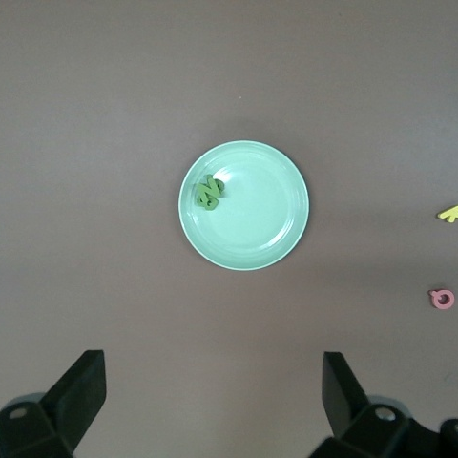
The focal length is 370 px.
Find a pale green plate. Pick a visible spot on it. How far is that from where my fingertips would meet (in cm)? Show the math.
Where the fingertips would meet: pixel (213, 372), depth: about 16.4 cm
Pale green plate: pixel (256, 224), depth: about 59.2 cm
Ahead = object depth - fingertip depth = 59.2 - 16.4 = 42.8 cm
Right of the fingertips: about 4.1 cm
Down from the fingertips: about -7.6 cm
Distance = sqrt(ahead^2 + right^2 + down^2) = sqrt(42.8^2 + 4.1^2 + (-7.6)^2) = 43.7 cm
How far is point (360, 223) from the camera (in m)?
0.587
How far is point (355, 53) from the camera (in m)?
0.550
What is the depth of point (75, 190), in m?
0.605
